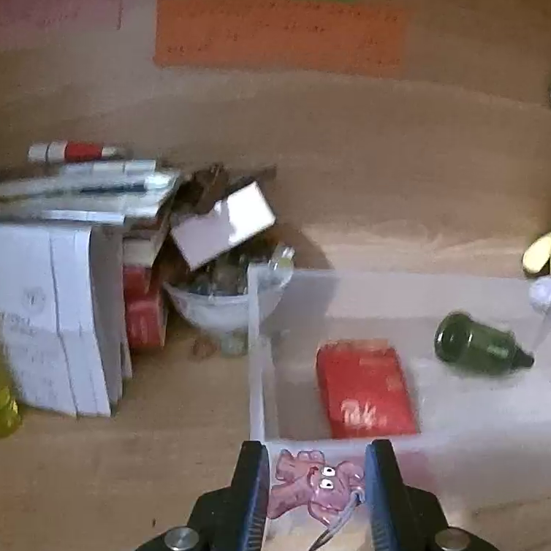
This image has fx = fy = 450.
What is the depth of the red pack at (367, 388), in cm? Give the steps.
Real span ≈ 5.8 cm
Edges: (322, 400), (403, 379)
Span in the image = √((403 - 322)² + (400 - 379)²) = 84 px
Distance = focal length × real span / span in the image = 450 × 5.8 / 84 = 31.1 cm
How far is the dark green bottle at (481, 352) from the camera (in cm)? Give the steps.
Real span ≈ 3.6 cm
Edges: (473, 371), (493, 327)
Span in the image = √((493 - 473)² + (371 - 327)²) = 48 px
Distance = focal length × real span / span in the image = 450 × 3.6 / 48 = 33.8 cm
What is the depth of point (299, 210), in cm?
39.8
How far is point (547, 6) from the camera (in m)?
0.308
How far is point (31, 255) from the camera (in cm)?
20.9
